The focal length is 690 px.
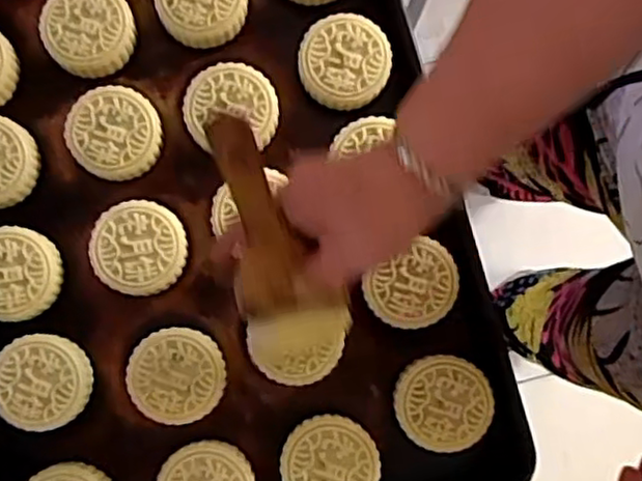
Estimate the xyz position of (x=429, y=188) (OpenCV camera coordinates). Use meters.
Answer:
(0.061, -0.029, 0.394)

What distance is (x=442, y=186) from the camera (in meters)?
0.394

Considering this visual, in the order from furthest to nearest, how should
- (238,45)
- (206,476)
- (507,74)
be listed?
(238,45)
(206,476)
(507,74)

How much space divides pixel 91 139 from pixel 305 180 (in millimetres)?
206

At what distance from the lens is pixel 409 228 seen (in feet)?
1.327

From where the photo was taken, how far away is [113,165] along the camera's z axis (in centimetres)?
52.6

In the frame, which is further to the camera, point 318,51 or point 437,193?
point 318,51

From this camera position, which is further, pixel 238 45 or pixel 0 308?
pixel 238 45

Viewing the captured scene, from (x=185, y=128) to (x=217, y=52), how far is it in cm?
6.8

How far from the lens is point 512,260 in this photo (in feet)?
4.017

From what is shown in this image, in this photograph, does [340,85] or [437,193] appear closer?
[437,193]

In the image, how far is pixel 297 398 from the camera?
0.530 metres

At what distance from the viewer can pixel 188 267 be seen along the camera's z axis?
540 mm

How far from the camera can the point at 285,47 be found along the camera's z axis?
0.561 m

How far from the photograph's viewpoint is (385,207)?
401mm

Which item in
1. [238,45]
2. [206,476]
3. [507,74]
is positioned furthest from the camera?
[238,45]

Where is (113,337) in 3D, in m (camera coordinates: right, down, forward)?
(-0.161, 0.075, 0.529)

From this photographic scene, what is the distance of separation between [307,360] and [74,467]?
189mm

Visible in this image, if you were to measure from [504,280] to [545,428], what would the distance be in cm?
27.2

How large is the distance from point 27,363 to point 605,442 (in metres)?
1.036

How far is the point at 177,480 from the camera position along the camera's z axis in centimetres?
49.2

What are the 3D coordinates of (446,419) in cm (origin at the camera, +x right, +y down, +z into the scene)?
(9.1, 13.1, 50.6)

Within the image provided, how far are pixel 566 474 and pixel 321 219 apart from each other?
1.007 m
